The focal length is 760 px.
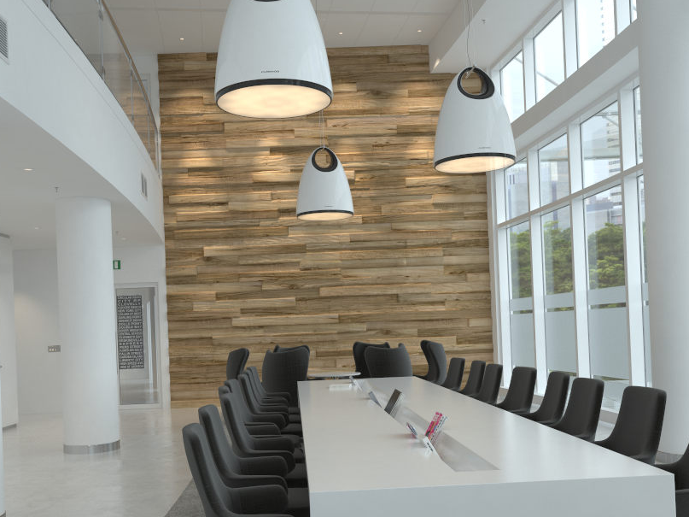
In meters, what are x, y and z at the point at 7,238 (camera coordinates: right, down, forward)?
(-5.43, -0.31, 12.14)

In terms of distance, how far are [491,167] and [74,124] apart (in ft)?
14.2

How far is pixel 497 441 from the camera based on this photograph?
4091 mm

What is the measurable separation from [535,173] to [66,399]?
322 inches

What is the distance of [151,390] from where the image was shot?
1419 centimetres

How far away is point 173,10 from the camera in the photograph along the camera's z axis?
12.8m

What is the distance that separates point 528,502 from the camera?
3022mm

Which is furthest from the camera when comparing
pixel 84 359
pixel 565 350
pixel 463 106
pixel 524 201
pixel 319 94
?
pixel 524 201

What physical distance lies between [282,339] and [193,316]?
5.68ft

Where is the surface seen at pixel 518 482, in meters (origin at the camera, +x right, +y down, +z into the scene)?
(0.71, 0.91, 3.03)

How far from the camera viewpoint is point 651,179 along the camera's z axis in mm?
7327

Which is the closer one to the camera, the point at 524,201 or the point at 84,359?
the point at 84,359

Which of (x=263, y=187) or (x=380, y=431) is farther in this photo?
(x=263, y=187)

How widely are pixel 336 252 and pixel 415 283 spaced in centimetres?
160

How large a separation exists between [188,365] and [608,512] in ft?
38.8

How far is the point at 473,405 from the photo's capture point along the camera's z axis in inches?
234

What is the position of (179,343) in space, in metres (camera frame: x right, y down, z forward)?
(-3.12, 1.60, 14.18)

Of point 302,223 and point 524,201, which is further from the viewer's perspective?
point 302,223

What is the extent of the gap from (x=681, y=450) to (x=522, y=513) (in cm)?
465

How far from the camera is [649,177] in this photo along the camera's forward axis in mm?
7366

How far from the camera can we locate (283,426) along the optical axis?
22.3 feet

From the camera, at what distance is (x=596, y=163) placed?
423 inches

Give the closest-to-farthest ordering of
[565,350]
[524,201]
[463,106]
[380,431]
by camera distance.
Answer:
[380,431], [463,106], [565,350], [524,201]
